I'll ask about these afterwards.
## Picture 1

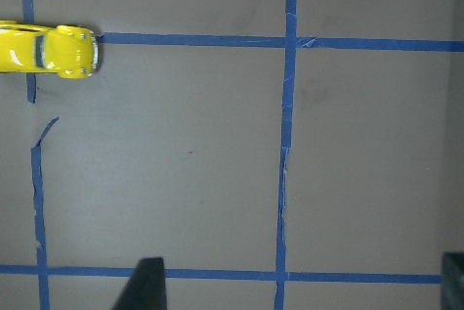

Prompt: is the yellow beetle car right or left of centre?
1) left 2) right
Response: 1

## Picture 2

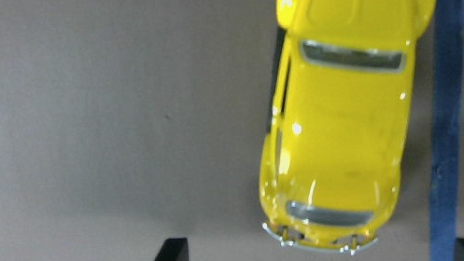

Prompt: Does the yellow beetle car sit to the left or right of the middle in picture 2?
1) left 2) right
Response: 2

